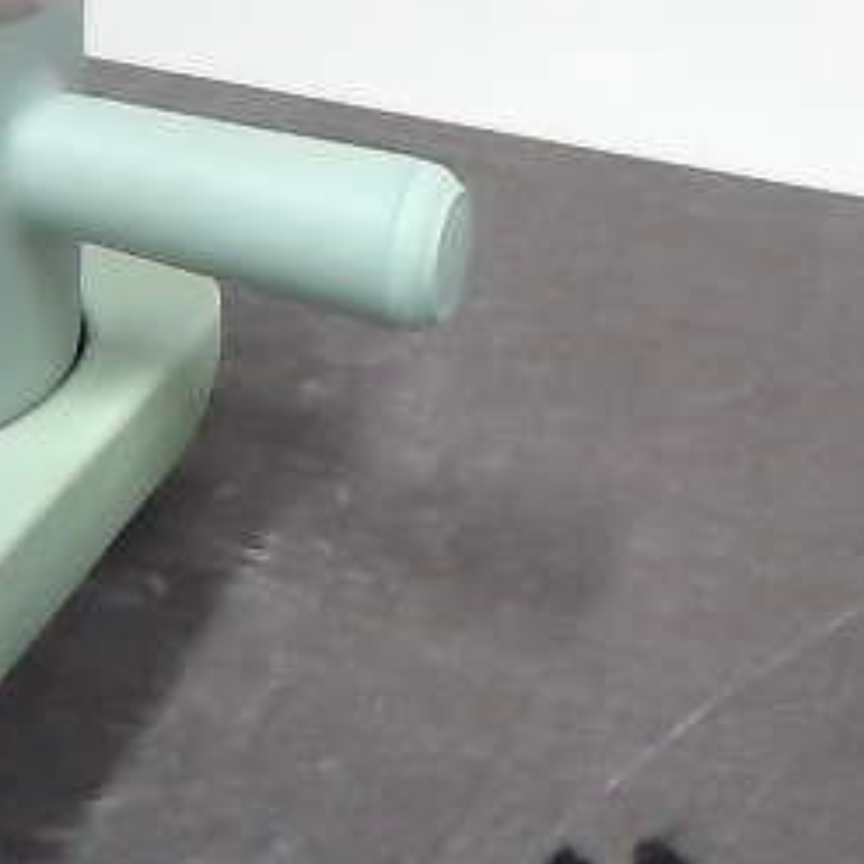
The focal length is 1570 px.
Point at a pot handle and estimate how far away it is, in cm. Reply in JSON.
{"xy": [316, 222], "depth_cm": 28.3}
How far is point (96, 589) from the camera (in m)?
0.369
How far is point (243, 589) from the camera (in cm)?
37.9
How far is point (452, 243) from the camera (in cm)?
29.3
